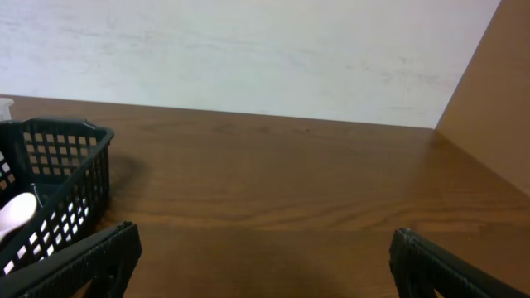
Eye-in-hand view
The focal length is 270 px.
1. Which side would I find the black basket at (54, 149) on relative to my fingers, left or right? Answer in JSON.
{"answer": "left"}
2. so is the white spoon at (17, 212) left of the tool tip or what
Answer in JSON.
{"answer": true}
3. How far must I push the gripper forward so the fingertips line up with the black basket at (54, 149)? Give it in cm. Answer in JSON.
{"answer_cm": 24.3}
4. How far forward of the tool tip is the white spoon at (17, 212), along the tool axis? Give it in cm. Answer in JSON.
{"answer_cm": 15.7}
